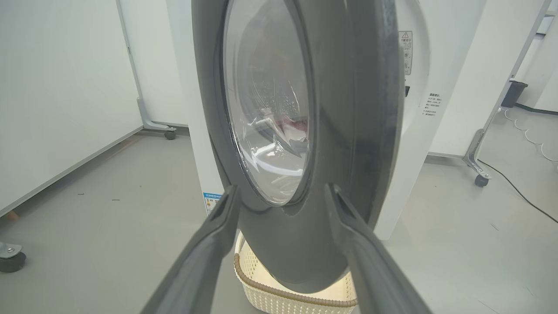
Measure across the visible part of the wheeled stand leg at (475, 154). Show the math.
Physical size ≈ 22.1 cm
Edge pixels: (473, 138), (479, 186)
Apparent size = √((479 − 473)² + (186 − 138)²) = 48 px
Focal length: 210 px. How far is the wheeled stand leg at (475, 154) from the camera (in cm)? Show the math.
Distance = focal length × physical size ÷ apparent size = 210 × 22.1 ÷ 48 = 96.7 cm
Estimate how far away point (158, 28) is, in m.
0.888
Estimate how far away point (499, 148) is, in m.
1.252
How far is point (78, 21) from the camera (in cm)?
70.9
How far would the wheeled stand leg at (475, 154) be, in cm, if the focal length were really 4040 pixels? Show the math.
Distance = focal length × physical size ÷ apparent size = 4040 × 22.1 ÷ 48 = 1860.1 cm
